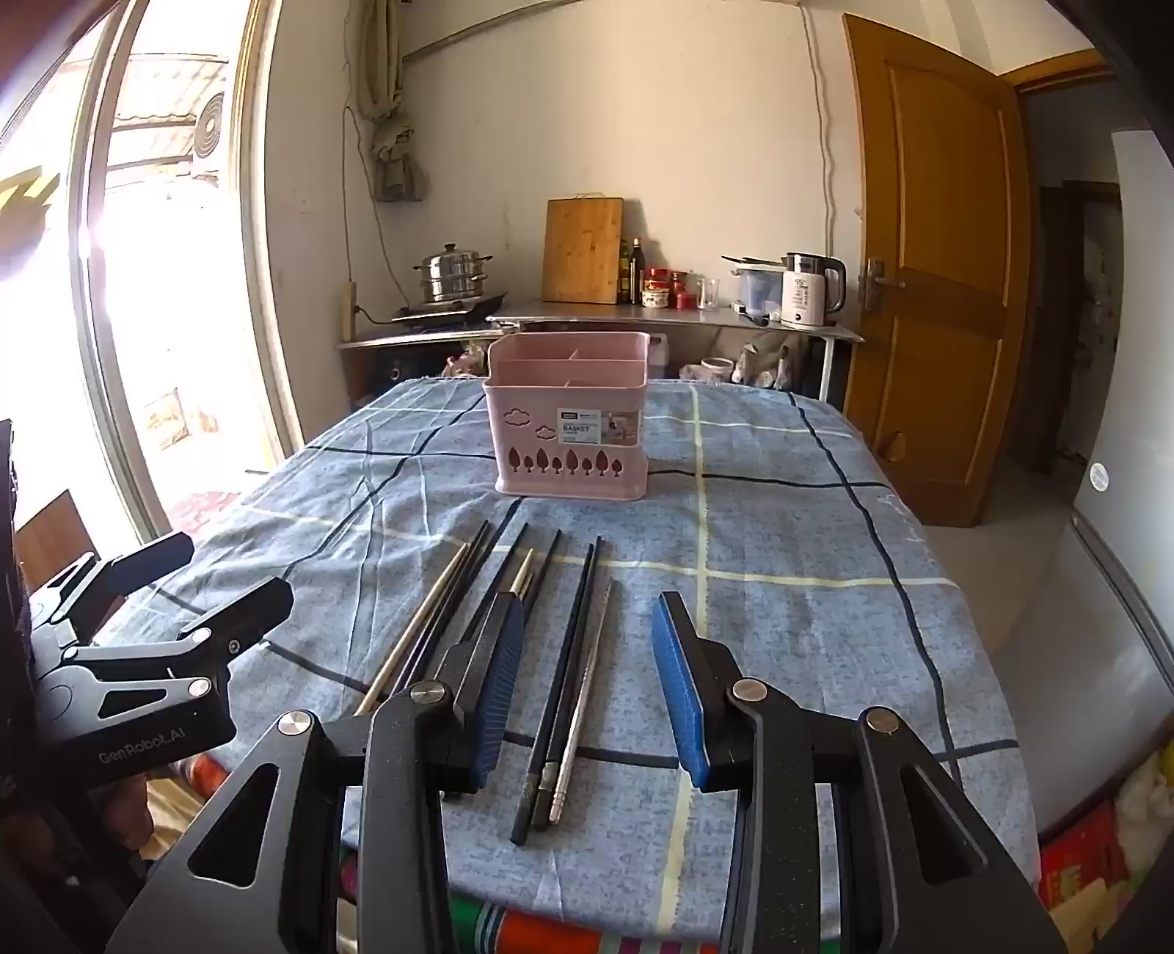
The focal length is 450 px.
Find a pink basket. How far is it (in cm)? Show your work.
Position in the image: (564, 395)
Opposite edges: (489, 414), (641, 416)
Span in the image = sqrt((641 - 489)^2 + (416 - 414)^2) = 152 px
True span: about 13.8 cm
Depth = focal length * true span / span in the image = 450 * 13.8 / 152 = 40.9 cm
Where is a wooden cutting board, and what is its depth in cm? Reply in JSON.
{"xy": [580, 260], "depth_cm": 159.4}
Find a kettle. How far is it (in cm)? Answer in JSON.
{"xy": [805, 279], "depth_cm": 112.0}
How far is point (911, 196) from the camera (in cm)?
93.1
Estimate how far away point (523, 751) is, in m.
0.208
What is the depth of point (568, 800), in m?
0.183
